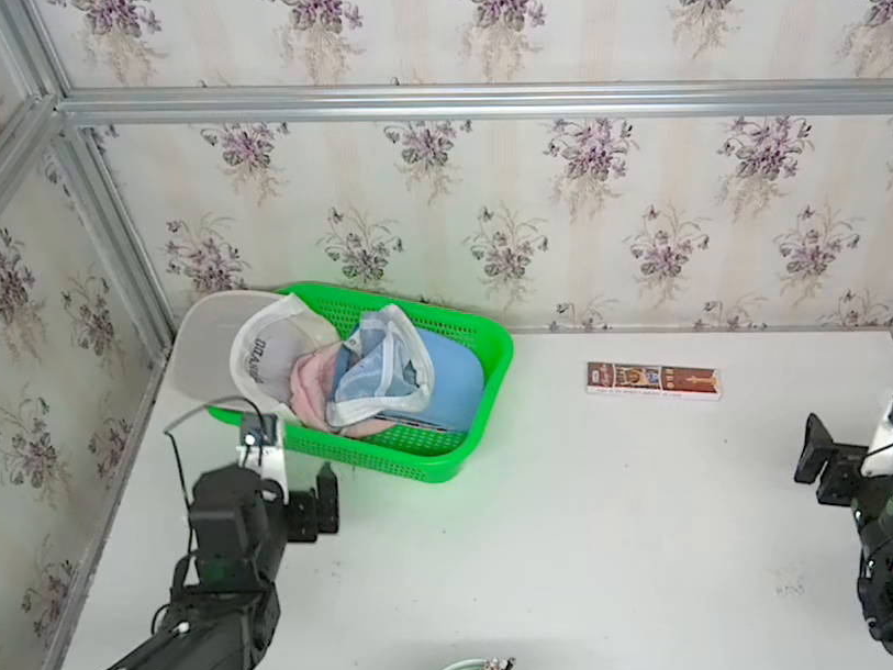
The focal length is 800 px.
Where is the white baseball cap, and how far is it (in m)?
(234, 350), 1.058 m
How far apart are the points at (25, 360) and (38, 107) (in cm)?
29.0
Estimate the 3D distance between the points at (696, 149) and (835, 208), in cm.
22.8
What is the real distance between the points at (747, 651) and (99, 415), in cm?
89.3
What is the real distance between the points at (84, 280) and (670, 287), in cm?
81.7
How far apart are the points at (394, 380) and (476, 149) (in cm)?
32.2
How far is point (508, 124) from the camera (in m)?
1.022
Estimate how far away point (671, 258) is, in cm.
118.7
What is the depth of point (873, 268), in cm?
119.0
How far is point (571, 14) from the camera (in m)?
0.924
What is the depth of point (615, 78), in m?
0.986
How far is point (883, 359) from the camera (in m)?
1.226
